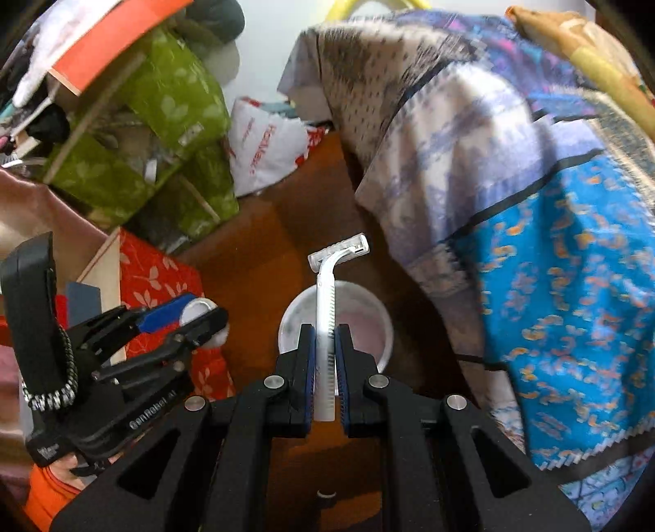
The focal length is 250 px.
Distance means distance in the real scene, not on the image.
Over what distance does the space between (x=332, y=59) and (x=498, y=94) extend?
223 millimetres

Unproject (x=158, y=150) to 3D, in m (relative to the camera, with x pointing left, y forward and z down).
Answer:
(0.354, 0.422, -0.264)

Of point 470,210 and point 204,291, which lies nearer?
point 470,210

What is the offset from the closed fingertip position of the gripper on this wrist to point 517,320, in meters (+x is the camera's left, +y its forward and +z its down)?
(-0.142, 0.011, -0.001)

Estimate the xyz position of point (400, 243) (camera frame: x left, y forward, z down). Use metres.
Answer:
(-0.080, 0.243, -0.028)

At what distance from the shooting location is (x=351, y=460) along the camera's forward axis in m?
0.463

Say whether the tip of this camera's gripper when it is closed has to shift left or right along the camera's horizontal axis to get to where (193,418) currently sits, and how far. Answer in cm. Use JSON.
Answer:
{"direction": "left", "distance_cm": 3.7}

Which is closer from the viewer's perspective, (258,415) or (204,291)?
(258,415)

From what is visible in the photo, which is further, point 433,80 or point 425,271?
point 425,271

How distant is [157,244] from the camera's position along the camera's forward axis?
74.5cm

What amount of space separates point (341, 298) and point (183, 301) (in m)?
0.323

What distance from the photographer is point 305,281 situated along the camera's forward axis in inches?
25.27

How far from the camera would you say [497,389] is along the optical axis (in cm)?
15.6

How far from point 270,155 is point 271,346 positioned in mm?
546

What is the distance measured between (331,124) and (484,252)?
0.826 metres

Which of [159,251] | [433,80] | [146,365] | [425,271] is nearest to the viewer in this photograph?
[146,365]

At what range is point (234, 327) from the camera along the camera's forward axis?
0.652 meters

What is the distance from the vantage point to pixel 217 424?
61 mm

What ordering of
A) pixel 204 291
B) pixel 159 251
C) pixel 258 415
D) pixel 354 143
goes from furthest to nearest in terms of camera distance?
pixel 204 291, pixel 159 251, pixel 354 143, pixel 258 415

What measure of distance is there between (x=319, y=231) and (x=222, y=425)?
2.096ft

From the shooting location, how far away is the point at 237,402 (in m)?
0.066

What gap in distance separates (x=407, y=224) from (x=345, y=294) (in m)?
0.237

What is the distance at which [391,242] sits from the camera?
0.835ft

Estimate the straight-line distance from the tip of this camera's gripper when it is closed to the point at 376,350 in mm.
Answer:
387

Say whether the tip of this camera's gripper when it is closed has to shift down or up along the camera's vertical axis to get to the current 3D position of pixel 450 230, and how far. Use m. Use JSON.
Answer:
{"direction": "up", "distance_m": 0.070}

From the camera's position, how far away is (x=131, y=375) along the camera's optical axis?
102 millimetres

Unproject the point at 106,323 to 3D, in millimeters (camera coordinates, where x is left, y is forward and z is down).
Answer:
(169, 143, 41)
